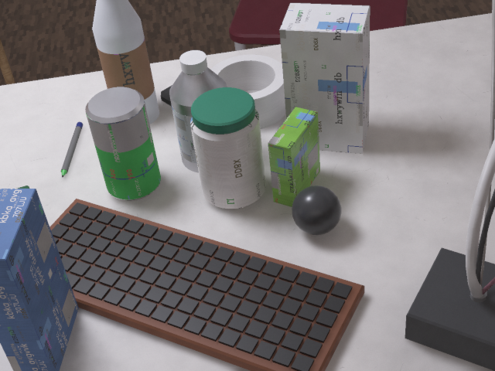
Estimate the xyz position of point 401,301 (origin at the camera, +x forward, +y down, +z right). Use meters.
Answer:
(0.804, 0.116, 0.153)

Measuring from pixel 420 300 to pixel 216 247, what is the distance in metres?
0.225

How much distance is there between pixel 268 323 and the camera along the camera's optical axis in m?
0.779

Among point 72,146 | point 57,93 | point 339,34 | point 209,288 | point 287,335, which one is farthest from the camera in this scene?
point 57,93

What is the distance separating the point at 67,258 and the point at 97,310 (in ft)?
0.261

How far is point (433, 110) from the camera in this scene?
1.032 metres

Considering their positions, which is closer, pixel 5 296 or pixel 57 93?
pixel 5 296

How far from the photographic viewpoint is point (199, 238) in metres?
0.877

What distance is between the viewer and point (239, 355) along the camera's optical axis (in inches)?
29.79

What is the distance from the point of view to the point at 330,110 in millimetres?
947

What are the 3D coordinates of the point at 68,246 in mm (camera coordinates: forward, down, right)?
(883, 66, -195)

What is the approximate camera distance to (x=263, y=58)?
1071 millimetres

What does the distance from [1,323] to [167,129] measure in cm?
40.4

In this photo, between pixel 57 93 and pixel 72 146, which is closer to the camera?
pixel 72 146

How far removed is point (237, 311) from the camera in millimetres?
793

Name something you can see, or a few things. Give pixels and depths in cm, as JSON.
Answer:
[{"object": "jar", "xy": [228, 148], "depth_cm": 86.1}, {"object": "box", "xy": [329, 70], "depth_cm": 91.0}]

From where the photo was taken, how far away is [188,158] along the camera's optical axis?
975mm

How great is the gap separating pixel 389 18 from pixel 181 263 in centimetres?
133.6
